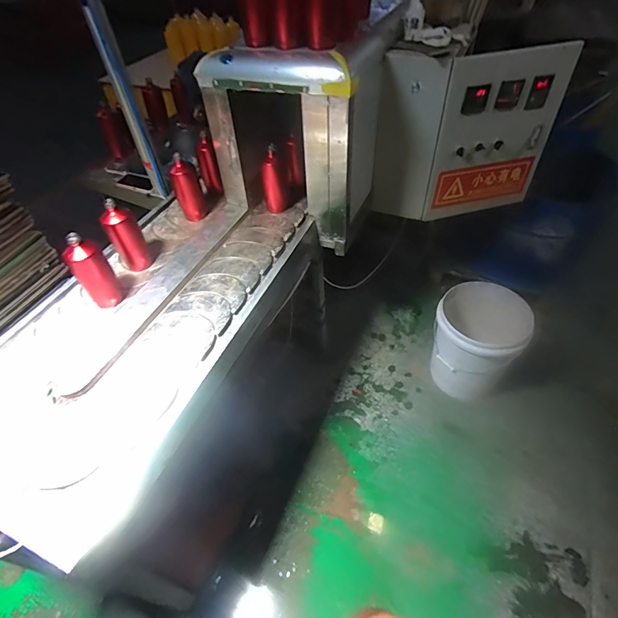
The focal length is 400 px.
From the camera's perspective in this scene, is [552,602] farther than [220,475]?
No

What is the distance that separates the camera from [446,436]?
4.663 ft

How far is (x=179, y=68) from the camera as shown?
1.504m

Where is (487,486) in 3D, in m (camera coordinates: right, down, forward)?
(0.577, 0.575, 1.290)

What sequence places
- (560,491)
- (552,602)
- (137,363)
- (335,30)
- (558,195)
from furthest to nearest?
(558,195) > (560,491) > (552,602) > (335,30) > (137,363)

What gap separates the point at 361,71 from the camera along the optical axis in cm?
95.4

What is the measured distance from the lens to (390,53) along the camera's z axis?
3.476 feet

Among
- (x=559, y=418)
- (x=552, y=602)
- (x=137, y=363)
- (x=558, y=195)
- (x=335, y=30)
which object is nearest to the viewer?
(x=137, y=363)

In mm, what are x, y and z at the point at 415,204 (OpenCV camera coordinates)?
(358, -351, 1339)

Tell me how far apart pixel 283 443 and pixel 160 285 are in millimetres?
788

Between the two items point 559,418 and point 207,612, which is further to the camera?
point 559,418

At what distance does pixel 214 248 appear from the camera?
1.147m

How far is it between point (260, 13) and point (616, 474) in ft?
5.445

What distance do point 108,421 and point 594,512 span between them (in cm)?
137.9

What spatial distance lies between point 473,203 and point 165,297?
3.519ft

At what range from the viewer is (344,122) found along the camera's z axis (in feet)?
3.214

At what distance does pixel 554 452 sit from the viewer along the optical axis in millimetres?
1294

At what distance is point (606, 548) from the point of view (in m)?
1.147

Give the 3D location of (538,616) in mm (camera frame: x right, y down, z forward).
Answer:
(621, 832, 1079)

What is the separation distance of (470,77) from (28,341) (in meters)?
1.304

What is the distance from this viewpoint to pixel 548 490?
123.4 cm

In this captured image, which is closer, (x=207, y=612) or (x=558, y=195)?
(x=207, y=612)

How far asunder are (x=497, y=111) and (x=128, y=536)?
5.569 ft
